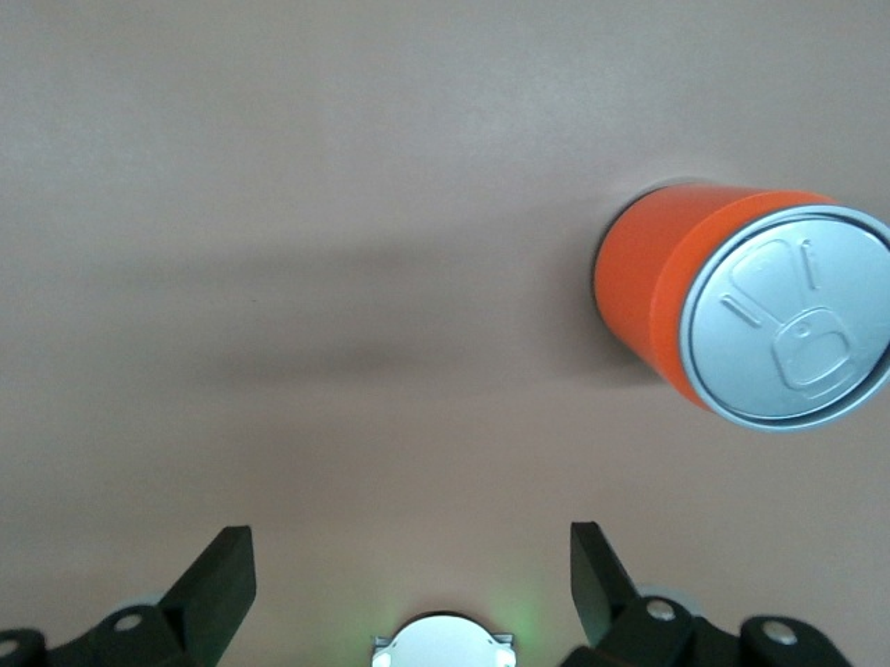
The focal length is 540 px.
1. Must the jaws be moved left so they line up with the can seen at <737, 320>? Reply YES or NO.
NO.
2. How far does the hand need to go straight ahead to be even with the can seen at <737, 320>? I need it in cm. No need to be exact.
21 cm.
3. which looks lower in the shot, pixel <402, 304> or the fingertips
The fingertips.
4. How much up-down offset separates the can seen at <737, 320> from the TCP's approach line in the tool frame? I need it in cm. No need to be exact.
Up: 5 cm.
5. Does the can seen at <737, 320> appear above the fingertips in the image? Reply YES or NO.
YES.
